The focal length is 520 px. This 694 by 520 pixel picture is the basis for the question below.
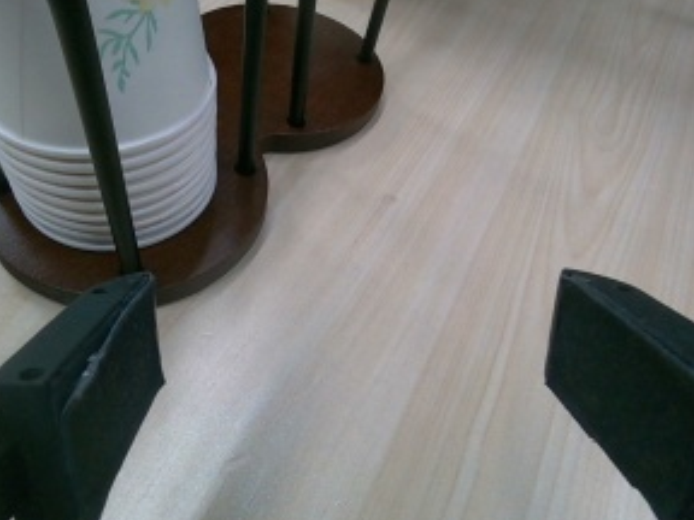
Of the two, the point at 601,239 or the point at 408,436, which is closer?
the point at 408,436

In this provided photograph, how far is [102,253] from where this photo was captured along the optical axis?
0.174m

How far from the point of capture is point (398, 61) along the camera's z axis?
0.968ft

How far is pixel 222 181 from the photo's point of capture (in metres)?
0.203

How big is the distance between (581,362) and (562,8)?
0.349 meters

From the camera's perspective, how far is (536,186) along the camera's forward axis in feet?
0.828

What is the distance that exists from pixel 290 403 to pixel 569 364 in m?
0.097

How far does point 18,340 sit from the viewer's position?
161mm

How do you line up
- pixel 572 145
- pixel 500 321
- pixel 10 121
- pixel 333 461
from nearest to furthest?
pixel 10 121, pixel 333 461, pixel 500 321, pixel 572 145

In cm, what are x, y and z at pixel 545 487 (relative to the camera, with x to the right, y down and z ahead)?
(6.2, 7.2, 16.8)

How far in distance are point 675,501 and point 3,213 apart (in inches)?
7.90

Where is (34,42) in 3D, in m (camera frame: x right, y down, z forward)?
(-0.073, -0.051, 0.116)

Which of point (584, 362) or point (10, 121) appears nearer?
point (584, 362)

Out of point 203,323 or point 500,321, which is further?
point 500,321

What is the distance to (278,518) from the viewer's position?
0.482ft

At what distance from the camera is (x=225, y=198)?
199 mm

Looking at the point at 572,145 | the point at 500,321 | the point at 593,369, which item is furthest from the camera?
the point at 572,145

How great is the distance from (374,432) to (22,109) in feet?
0.452

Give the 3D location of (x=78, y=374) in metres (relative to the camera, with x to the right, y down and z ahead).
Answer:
(-0.036, 0.015, 0.067)

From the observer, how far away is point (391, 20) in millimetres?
319

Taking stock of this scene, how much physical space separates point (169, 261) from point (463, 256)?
4.58 inches

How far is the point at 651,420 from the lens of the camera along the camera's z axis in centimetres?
7.6

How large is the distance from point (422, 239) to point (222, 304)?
87 mm
